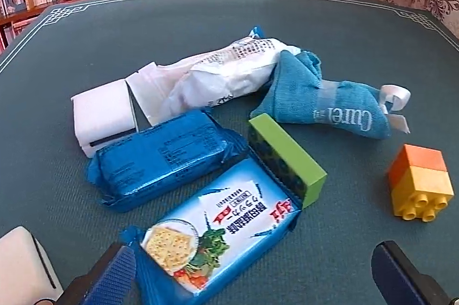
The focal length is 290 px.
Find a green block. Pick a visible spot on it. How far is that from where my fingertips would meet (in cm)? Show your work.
Where the fingertips would meet: pixel (254, 236), depth ≈ 13.1 cm
Green block: pixel (296, 169), depth ≈ 16.3 cm
Forward = object depth − fingertip depth = 16.3 − 13.1 = 3.2 cm
Right of the fingertips ≈ 2.3 cm
Down from the fingertips ≈ -2.9 cm
Distance = √(forward² + right² + down²) = √(3.2² + 2.3² + (-2.9)²) = 4.9 cm
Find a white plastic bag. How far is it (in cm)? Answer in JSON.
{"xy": [209, 79], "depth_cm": 19.3}
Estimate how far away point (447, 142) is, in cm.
23.1
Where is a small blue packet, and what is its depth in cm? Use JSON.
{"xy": [161, 158], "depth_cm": 16.9}
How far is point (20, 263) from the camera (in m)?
0.107
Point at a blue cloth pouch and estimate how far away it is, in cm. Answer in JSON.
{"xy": [299, 96], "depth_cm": 20.3}
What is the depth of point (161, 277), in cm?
12.9
